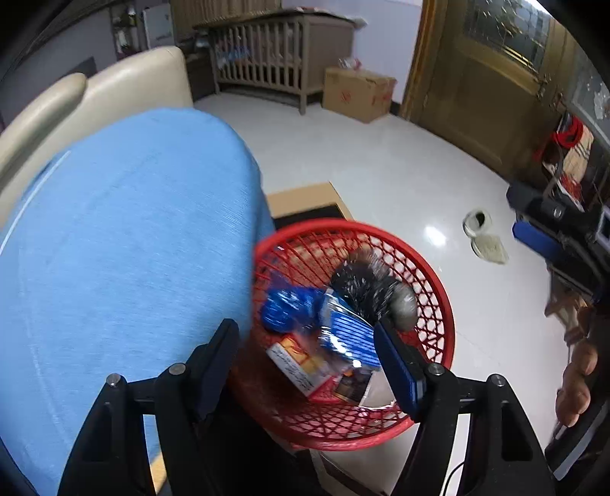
Input: How far into the scene is the spot at pixel 405,89, counting from the camera?
Output: 145.2 cm
Input: Distance from camera to the spot at pixel 294,144 minus distance to the spot at pixel 193,133: what is it?
Output: 104.3 cm
Input: How far is the spot at pixel 405,89 located from the spot at pixel 328,407?
Output: 219.5 cm
Input: Checking: how far is the spot at pixel 328,407 from my camera right now?
Output: 23.6 cm
